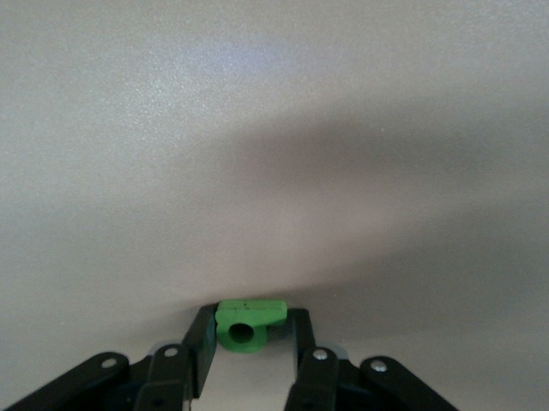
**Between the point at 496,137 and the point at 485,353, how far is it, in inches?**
3.9 inches

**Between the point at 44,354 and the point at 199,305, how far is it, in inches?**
3.5 inches

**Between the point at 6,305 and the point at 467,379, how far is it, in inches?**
9.0 inches

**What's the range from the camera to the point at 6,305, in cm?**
16.2 centimeters

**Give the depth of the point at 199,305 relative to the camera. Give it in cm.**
15.6 centimeters

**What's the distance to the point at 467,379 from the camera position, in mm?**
159 millimeters

